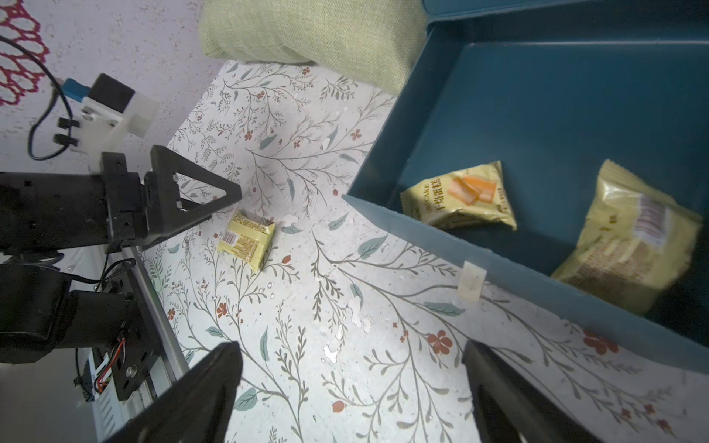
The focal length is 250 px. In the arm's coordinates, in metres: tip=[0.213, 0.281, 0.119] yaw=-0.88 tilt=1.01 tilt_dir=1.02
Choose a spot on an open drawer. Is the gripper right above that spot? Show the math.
Open drawer: at (479, 250)
Going straight down, the gripper lands at: (419, 355)
Gap right in the picture ≈ 0.051 m
Gap up in the picture ≈ 0.045 m
Picture right, in the arm's axes = (cos(yaw), sin(yaw)) = (cos(-0.88), sin(-0.88)) = (0.637, -0.771)
Picture up, in the arm's axes = (-sin(yaw), cos(yaw)) = (0.771, 0.637)
Move = gap right × picture right + gap up × picture up = 0.051 × (0.637, -0.771) + 0.045 × (0.771, 0.637) = (0.067, -0.011) m
Target = tip + move = (0.213, 0.281) + (0.067, -0.011) = (0.280, 0.270) m
Length of the move = √(0.067² + (-0.011)²) = 0.068 m
Lined up (within 0.02 m)? 0.068 ≥ 0.02, so no
